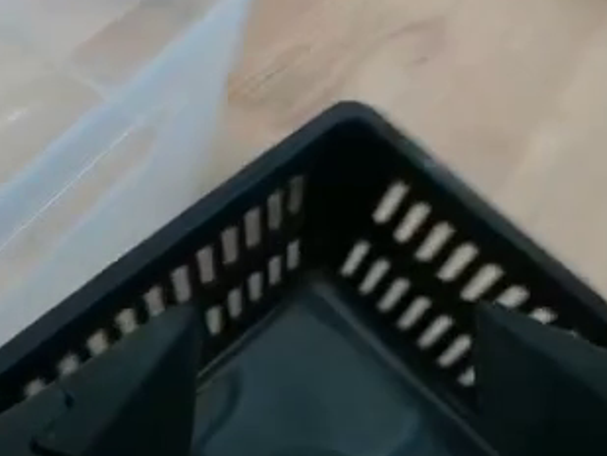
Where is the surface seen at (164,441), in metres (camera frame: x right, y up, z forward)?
(-0.018, -0.028, 0.083)

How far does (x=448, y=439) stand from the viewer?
6.43 inches

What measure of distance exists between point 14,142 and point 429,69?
143 mm

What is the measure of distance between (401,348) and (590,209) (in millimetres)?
87

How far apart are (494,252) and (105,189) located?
10.8cm

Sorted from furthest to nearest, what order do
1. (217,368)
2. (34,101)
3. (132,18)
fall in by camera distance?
(132,18), (34,101), (217,368)

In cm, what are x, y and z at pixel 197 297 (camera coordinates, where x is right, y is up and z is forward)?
(-2.3, -1.5, 13.9)

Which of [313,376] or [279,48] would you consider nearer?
[313,376]

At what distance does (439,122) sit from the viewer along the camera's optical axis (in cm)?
21.9

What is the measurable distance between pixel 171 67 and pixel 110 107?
28 mm

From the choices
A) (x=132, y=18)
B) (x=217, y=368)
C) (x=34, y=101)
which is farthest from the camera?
(x=132, y=18)

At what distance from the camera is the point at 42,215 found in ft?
0.570

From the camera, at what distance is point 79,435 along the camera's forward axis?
6.2cm

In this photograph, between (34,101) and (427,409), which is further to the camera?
(34,101)

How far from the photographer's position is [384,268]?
162 mm

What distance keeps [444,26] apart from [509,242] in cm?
13.7

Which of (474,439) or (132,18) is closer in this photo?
(474,439)

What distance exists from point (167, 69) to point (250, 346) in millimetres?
97

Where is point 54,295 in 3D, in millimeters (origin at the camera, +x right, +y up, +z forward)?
(-66, -18, 165)

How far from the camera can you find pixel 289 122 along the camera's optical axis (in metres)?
0.207

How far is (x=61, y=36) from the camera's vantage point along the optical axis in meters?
0.208

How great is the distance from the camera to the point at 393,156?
0.466 ft

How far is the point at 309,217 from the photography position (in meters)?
0.157
